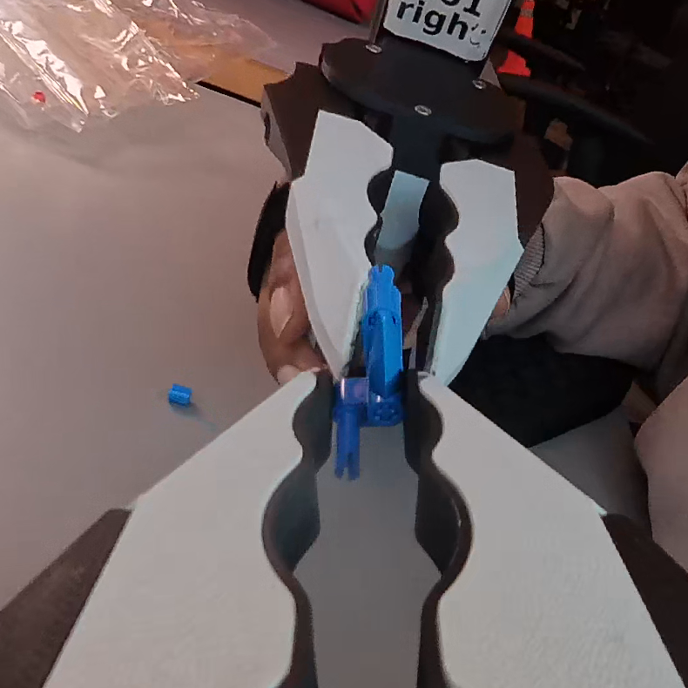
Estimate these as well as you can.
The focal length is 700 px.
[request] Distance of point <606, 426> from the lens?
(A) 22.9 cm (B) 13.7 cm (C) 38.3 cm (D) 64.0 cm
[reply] C
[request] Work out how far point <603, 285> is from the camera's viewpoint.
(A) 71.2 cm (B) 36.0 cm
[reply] B
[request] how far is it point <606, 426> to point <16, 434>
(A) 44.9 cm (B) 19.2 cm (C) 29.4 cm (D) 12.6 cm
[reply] C
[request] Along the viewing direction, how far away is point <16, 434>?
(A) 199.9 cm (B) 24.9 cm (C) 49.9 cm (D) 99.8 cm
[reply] B
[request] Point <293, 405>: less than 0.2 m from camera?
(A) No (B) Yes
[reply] B
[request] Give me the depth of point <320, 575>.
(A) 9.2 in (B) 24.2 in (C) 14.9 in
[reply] A
